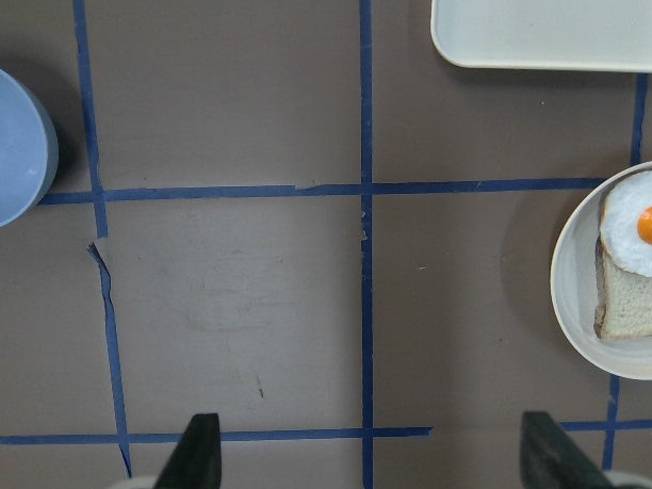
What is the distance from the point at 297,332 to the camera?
1.530 feet

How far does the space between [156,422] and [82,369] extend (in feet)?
0.28

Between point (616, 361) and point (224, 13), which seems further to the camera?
point (616, 361)

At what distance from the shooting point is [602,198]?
0.44 metres

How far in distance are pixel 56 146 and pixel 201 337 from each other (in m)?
0.21

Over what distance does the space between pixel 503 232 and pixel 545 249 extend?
0.144ft

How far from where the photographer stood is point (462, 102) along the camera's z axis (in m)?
0.43

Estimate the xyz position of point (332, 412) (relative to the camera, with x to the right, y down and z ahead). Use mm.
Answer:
(7, 164, 481)

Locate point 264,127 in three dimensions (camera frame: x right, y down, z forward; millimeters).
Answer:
(-54, -103, 434)

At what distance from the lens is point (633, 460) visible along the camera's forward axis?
0.49 metres

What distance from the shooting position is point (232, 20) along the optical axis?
0.42 m

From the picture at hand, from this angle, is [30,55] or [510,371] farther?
[510,371]

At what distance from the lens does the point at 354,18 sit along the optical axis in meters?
0.42

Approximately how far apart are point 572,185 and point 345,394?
28.6 centimetres

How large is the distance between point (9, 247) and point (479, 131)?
0.44m

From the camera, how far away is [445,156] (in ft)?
1.44

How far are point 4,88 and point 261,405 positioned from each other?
35.5 cm

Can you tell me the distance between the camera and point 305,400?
0.48 metres

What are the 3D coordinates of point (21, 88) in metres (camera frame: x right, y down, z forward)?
(-0.231, -0.118, 0.375)

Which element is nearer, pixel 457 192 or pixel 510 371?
pixel 457 192

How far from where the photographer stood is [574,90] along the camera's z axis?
1.413 feet
